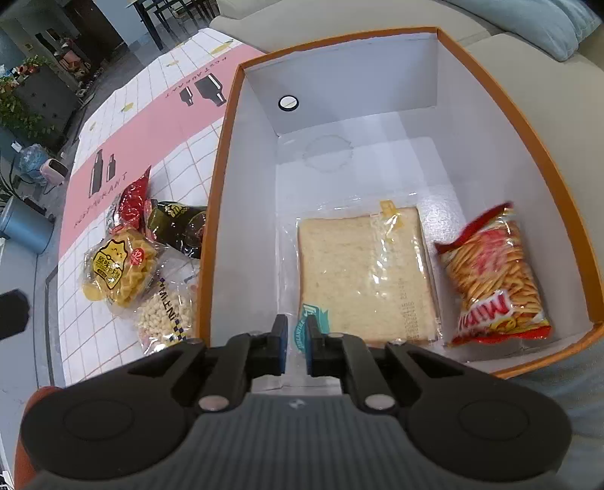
whats closer to the camera point (190,162) or point (227,19)
A) point (190,162)
B) point (227,19)
Answer:
A)
What's the distance to point (502,145) from the camera position?
A) 85 mm
B) 157 mm
Answer:
B)
Point (367,267) is how far from the camera?
A) 70 mm
B) 120 mm
C) 205 mm
Answer:
C)
Point (489,124) or point (239,92), farther from camera?
A) point (489,124)
B) point (239,92)
Answer:
B)
